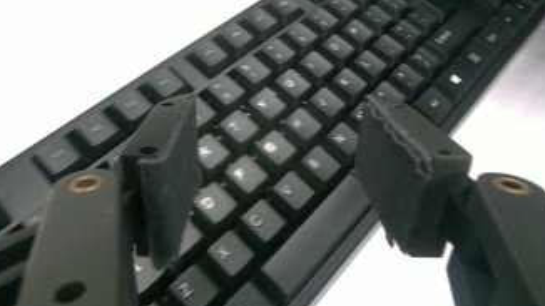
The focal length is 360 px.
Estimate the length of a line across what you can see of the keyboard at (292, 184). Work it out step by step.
True span ~ 13.1 cm
Endpoints: (199, 39), (344, 263)
Apparent span = sqrt((344 - 199)**2 + (263 - 39)**2) = 267 px
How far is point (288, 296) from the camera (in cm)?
13.8
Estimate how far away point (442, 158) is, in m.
0.078
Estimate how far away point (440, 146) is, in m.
0.083
